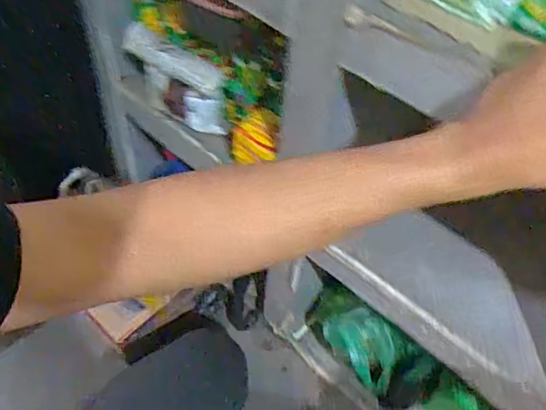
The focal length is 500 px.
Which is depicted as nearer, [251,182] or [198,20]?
[251,182]

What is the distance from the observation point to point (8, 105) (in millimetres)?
971

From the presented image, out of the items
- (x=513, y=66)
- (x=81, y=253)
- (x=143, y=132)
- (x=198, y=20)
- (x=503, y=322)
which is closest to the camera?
(x=81, y=253)

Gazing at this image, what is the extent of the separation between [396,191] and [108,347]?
2.267 feet

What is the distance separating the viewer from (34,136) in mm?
1008

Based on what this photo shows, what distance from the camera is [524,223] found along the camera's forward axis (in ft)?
2.020

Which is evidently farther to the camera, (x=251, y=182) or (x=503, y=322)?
(x=503, y=322)

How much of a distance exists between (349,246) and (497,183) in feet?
1.199

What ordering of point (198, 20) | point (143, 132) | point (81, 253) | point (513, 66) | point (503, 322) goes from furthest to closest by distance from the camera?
1. point (143, 132)
2. point (198, 20)
3. point (503, 322)
4. point (513, 66)
5. point (81, 253)

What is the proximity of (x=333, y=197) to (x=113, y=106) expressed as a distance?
68.1 centimetres

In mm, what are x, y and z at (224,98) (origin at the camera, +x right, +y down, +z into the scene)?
(-72, -157, 747)

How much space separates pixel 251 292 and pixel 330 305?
150 mm

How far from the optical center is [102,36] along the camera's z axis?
0.763 m

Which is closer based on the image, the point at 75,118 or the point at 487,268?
the point at 487,268

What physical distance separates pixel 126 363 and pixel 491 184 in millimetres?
717

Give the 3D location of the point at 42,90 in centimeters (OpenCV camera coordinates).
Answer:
(-43.3, -21.5, 94.5)

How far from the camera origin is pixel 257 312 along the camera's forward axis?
94.8cm

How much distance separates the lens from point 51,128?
0.998 metres

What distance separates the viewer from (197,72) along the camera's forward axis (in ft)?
2.386

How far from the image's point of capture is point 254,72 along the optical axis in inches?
27.21

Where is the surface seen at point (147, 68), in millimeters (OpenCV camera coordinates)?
(-191, -208, 771)

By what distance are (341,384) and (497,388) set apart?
1.213ft

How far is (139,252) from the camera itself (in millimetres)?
341
